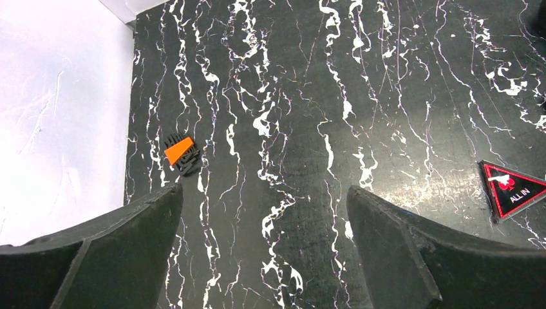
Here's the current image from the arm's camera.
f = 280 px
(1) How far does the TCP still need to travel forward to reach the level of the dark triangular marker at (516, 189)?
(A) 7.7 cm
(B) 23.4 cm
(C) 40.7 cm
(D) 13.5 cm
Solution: A
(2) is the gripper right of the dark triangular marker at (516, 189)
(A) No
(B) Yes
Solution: A
